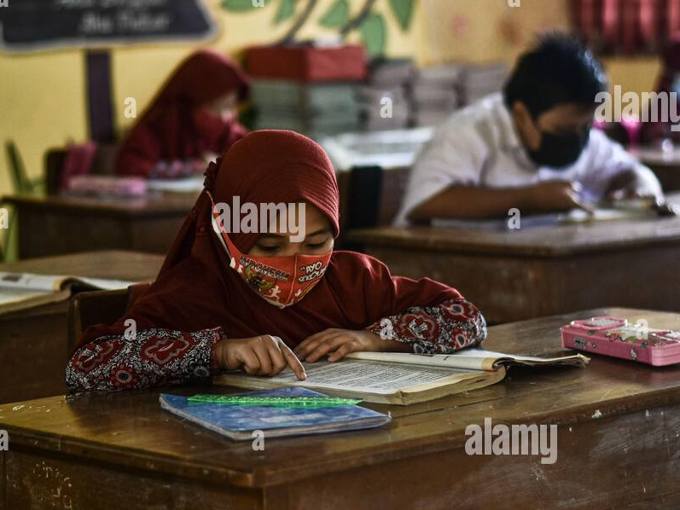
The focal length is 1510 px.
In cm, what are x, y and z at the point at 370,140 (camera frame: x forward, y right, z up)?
(698, 14, 53)

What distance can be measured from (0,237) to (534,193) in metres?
3.35

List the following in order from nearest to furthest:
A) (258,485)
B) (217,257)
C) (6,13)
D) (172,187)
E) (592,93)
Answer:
(258,485) → (217,257) → (592,93) → (172,187) → (6,13)

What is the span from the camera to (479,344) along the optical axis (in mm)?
2350

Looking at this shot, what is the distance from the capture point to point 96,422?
75.4 inches

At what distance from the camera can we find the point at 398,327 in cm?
229

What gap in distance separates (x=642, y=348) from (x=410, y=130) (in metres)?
5.24

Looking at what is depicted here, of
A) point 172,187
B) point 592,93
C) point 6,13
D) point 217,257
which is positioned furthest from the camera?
point 6,13

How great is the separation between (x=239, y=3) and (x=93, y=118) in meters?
0.96

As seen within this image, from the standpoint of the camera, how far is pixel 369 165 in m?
4.11

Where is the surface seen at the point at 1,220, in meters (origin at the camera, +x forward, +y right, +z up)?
(6.61, -1.50, 0.15)

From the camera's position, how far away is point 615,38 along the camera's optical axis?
7931mm

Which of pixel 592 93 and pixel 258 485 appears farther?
pixel 592 93

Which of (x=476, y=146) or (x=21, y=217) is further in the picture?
(x=21, y=217)

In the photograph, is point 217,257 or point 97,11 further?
point 97,11

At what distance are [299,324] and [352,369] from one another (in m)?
0.21

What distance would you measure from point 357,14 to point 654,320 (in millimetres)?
5222

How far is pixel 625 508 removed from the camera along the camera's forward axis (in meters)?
2.06

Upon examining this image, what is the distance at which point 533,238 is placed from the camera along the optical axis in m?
3.64

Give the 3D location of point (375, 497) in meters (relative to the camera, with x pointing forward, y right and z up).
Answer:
(1.78, 0.04, -0.29)

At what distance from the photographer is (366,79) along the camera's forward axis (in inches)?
288

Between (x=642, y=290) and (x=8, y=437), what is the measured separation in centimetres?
210

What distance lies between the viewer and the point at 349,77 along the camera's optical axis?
7.14 meters
